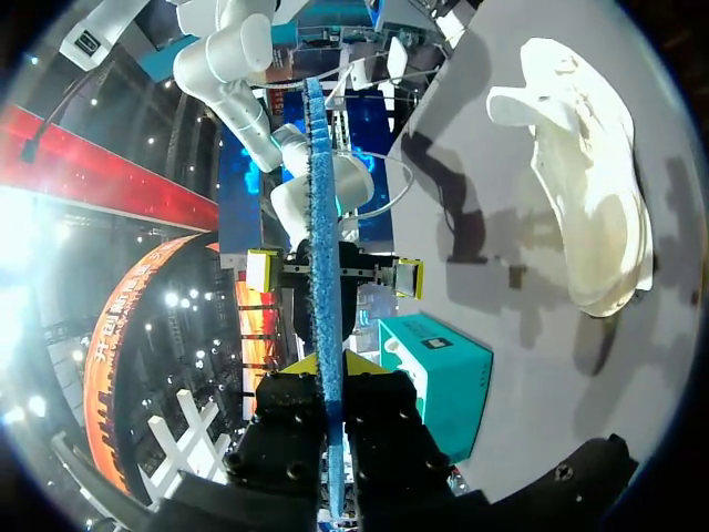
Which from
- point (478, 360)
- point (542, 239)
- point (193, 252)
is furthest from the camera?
point (193, 252)

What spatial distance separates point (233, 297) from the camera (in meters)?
5.66

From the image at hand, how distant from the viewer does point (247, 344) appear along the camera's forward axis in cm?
574.3

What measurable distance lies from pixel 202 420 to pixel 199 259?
152.33 inches

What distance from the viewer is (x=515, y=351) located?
286 mm

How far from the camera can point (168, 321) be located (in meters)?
3.83

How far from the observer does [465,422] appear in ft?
1.12

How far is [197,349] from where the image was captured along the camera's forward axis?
182.13 inches

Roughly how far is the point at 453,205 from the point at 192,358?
6015 mm

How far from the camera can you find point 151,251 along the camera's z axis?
345.7 centimetres

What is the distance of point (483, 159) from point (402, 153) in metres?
0.45

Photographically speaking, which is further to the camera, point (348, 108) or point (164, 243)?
point (164, 243)

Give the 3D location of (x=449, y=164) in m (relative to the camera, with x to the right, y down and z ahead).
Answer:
(0.228, -0.226, 0.455)

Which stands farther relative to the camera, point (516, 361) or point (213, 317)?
point (213, 317)

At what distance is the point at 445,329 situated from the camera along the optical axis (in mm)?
522

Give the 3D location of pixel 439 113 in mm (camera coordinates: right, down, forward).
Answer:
(218, -361, 441)

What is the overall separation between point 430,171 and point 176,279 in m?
5.39
